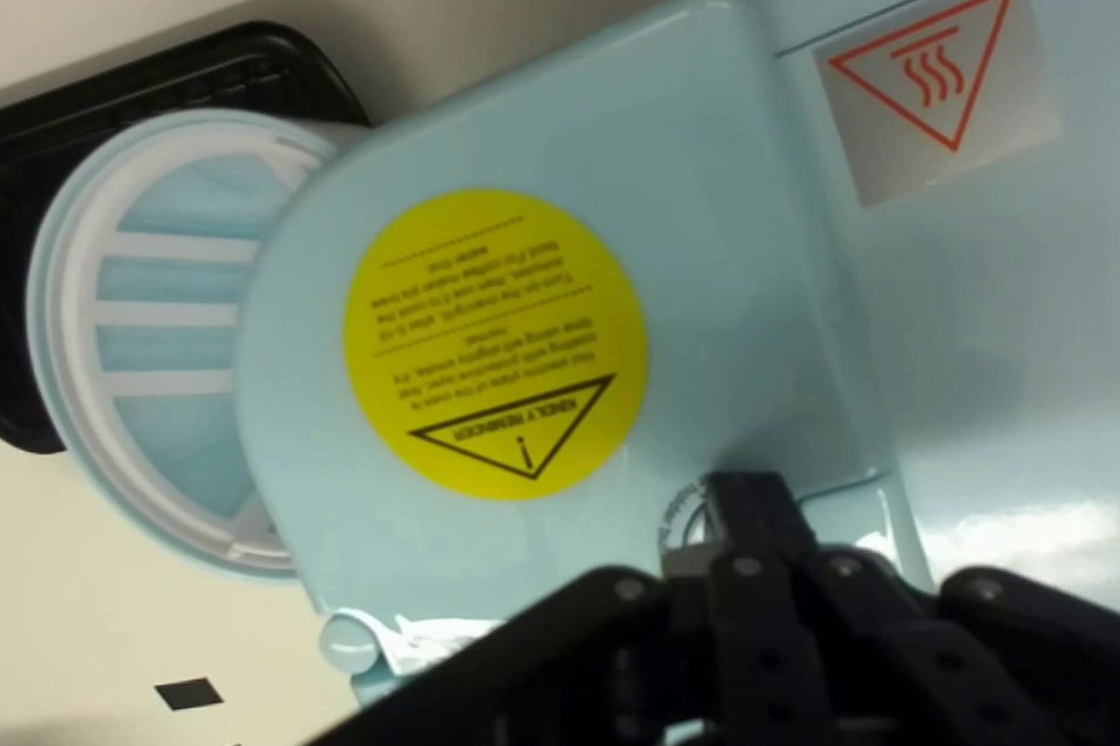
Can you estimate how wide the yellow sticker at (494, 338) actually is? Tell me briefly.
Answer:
About 6 centimetres, judging by the image.
